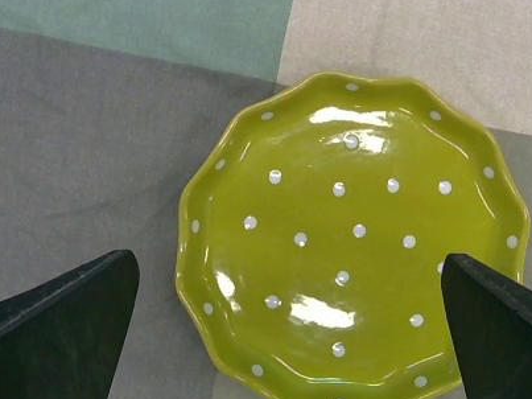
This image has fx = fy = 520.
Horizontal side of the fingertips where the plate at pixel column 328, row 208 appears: right
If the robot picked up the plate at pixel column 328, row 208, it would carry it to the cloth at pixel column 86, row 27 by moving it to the left in the frame.
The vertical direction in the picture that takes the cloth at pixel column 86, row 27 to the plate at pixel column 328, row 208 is down.
